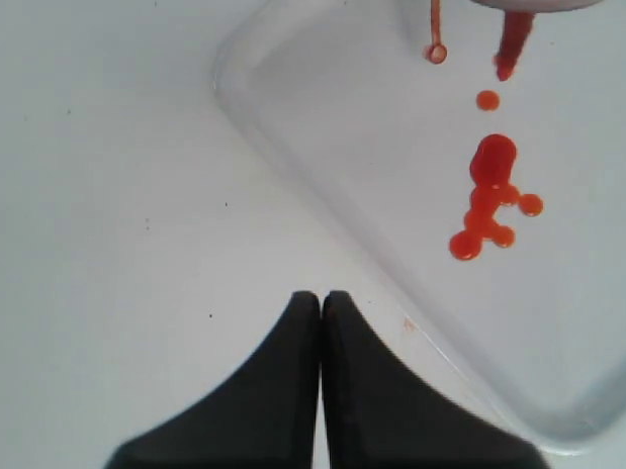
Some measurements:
- The spot at (446, 339) and the spot at (529, 121): distance in m?
- Best guess: 0.113m.
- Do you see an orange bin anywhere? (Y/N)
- N
- Estimate, in the real 3D scene, the distance from the spot at (348, 207) to the spot at (87, 316). Measure in m.
- The distance is about 0.144m.
- In three-dimensional space, how far apart are the spot at (511, 172) and the red sauce @ (490, 189) in m? (Use "NOT_FOUND" if it's out of view.)
- 0.013m
